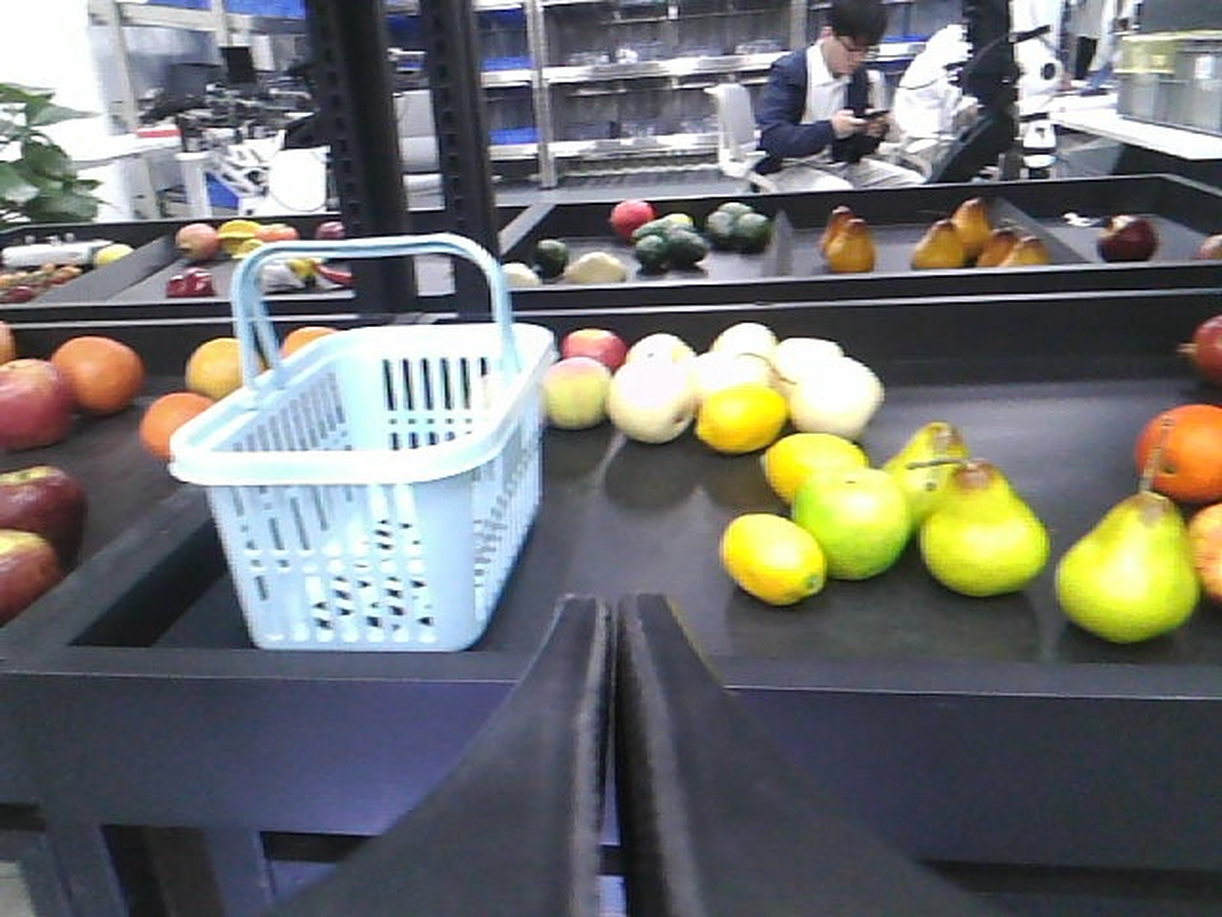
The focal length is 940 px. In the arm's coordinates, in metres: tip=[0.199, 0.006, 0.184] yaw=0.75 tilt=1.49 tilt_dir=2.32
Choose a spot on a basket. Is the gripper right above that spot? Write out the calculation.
Basket: pixel (367, 469)
Going straight down, the gripper lands: below the image
Offset right in the image ≈ -0.129 m
Offset up in the image ≈ 0.362 m
Image right, in the arm's axes = (cos(yaw), sin(yaw)) = (cos(0.75), sin(0.75)) = (0.732, 0.682)
Image up, in the arm's axes = (-sin(yaw), cos(yaw)) = (-0.682, 0.732)
Move = offset right × image right + offset up × image up = -0.129 × (0.732, 0.682) + 0.362 × (-0.682, 0.732) = (-0.341, 0.177) m
Goal = tip + move = (0.199, 0.006) + (-0.341, 0.177) = (-0.142, 0.183) m
Distance to move = √((-0.341)² + 0.177²) = 0.384 m
Lined up (within 0.02 m)? 0.384 ≥ 0.02, so no
